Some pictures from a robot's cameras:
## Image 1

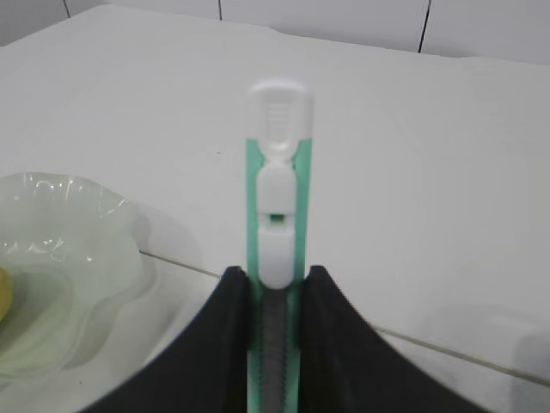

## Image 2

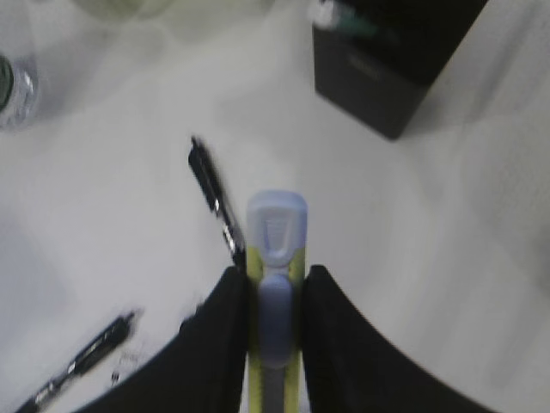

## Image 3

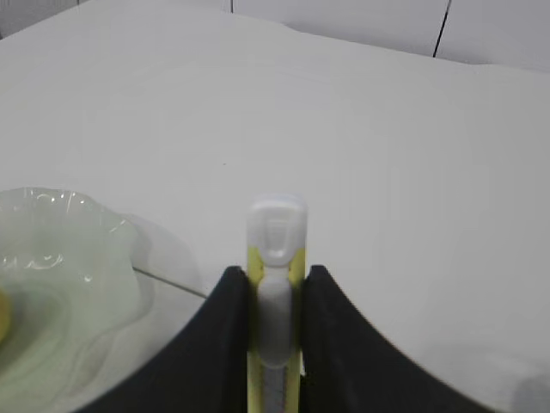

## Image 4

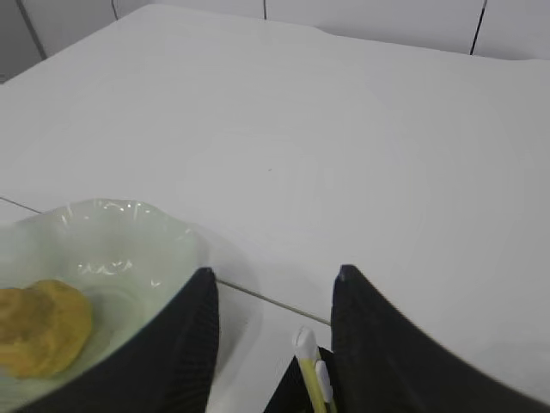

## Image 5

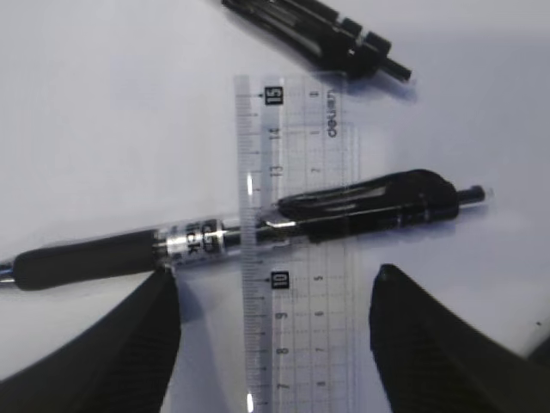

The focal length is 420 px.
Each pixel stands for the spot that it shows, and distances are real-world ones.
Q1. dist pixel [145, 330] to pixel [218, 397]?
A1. 2 inches

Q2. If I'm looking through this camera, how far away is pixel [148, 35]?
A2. 5 inches

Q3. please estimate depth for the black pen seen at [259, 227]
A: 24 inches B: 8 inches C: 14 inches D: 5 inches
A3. D

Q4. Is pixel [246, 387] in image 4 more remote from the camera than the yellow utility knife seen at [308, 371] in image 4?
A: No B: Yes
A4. B

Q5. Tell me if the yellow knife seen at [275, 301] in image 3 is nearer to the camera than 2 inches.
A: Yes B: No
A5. B

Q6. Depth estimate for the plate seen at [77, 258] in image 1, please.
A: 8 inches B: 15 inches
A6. B

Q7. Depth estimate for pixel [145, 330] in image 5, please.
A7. 4 inches

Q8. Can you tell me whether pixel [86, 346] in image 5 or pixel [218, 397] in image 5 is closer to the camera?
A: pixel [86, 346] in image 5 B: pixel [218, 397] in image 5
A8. A

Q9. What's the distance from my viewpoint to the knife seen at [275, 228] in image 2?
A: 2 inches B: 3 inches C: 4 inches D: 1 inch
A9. C

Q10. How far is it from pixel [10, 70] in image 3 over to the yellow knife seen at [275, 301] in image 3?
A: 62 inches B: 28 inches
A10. B

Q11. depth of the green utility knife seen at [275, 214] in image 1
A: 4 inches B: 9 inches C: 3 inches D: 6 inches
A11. A

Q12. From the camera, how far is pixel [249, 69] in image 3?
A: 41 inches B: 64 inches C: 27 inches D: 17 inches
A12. C

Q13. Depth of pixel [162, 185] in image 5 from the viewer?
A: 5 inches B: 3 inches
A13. A

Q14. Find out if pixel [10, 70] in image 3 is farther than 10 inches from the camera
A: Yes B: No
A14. A

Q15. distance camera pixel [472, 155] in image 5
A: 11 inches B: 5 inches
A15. B

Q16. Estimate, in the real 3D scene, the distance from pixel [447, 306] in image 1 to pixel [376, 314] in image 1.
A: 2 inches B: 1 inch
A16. A

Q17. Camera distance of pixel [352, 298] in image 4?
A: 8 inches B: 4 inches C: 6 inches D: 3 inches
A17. B

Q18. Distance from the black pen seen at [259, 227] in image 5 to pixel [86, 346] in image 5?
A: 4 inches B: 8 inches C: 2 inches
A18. C

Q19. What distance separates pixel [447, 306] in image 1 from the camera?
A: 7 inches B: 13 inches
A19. B

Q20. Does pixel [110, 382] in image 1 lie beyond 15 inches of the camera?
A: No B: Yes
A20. A

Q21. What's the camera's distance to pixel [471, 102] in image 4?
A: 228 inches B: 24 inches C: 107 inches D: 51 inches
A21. B

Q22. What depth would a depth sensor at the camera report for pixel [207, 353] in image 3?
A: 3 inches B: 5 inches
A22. A

